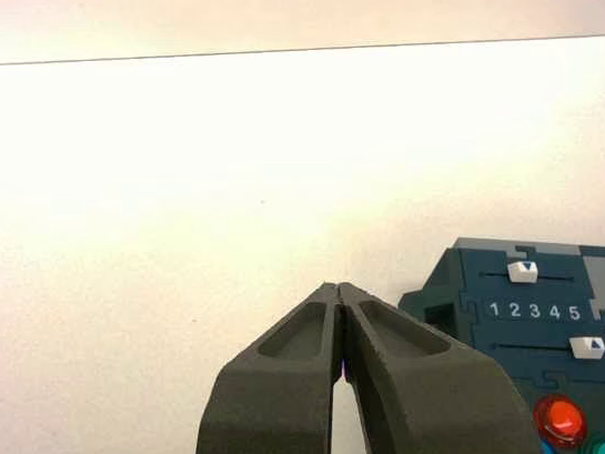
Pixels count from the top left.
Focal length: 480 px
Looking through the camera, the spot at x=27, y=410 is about 0.374 metres away.
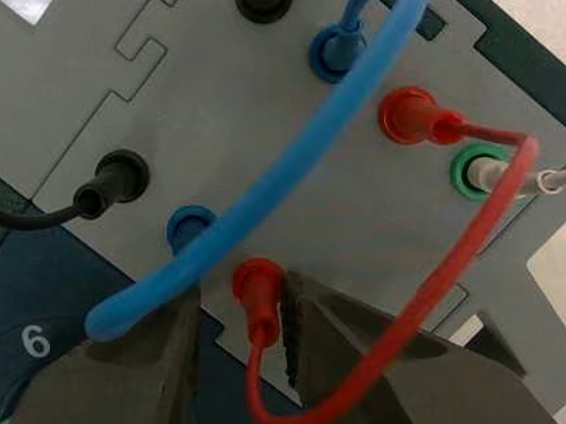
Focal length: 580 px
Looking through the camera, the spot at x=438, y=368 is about 0.090 metres away.
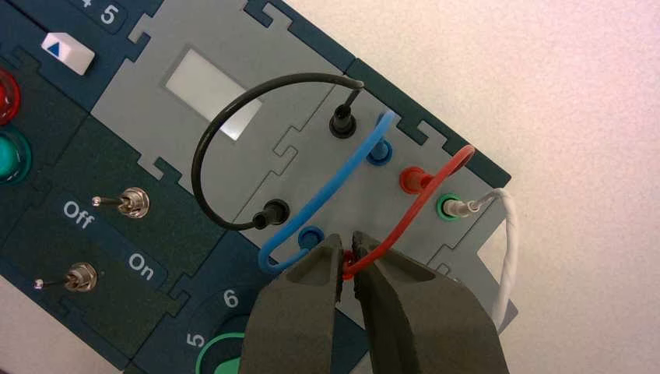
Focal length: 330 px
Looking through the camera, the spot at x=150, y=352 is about 0.185 metres away.
